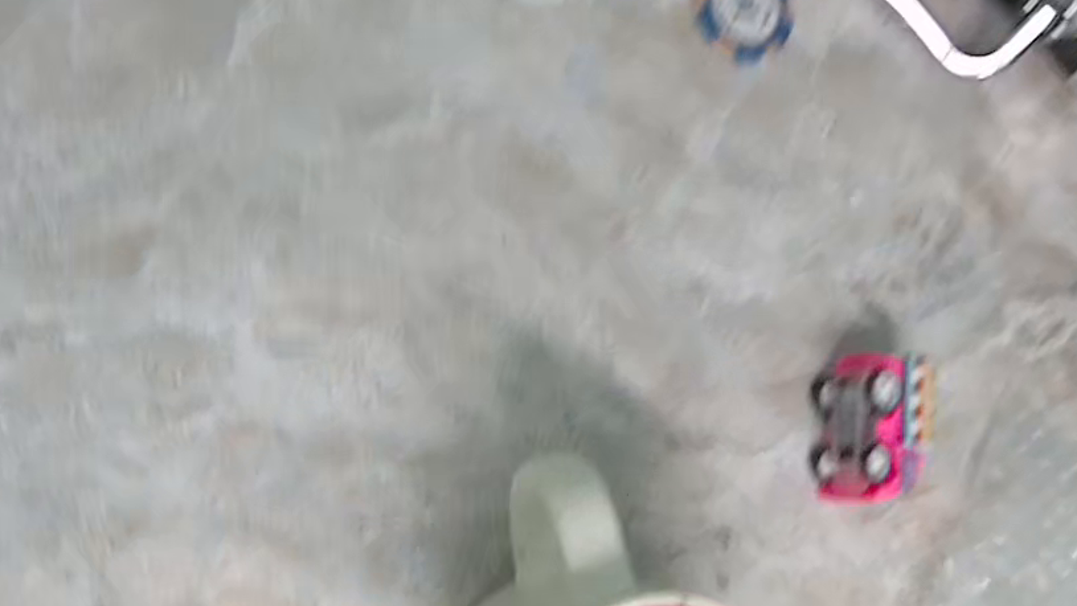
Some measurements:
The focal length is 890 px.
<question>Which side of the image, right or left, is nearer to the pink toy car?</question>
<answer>Right</answer>
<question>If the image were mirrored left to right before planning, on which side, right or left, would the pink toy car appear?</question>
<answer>Left</answer>
